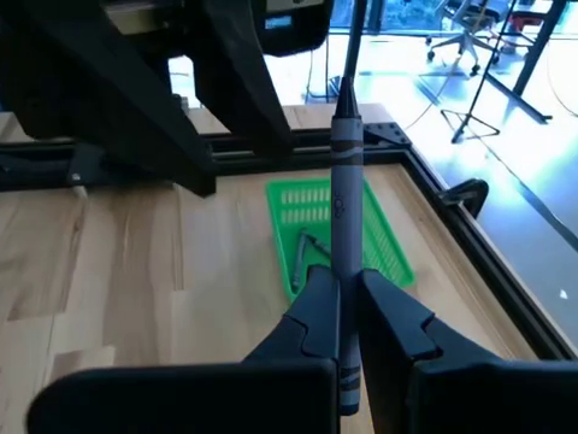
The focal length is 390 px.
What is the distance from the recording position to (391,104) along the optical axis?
8.769 feet

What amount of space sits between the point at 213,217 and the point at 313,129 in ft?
0.722

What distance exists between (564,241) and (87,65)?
2.165 m

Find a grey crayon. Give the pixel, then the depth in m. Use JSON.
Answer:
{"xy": [344, 181], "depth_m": 0.099}

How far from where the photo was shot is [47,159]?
0.495 meters

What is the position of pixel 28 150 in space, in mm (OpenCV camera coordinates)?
(-313, -81, 493)

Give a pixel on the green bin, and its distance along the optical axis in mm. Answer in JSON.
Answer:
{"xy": [378, 238], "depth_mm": 391}

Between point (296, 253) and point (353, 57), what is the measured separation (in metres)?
2.392

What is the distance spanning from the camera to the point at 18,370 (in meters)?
0.316

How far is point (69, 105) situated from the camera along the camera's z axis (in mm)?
127

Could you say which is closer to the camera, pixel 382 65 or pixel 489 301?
pixel 489 301

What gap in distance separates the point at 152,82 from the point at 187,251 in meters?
0.326

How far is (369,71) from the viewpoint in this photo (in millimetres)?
3075

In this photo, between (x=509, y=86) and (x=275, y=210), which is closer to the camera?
(x=275, y=210)

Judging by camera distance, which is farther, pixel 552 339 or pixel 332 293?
pixel 552 339

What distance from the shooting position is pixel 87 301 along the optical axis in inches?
14.32

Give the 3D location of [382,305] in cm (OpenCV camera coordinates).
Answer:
(1.9, 1.8, 7.9)

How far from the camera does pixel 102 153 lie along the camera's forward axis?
48.8cm

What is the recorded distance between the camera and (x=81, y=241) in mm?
417
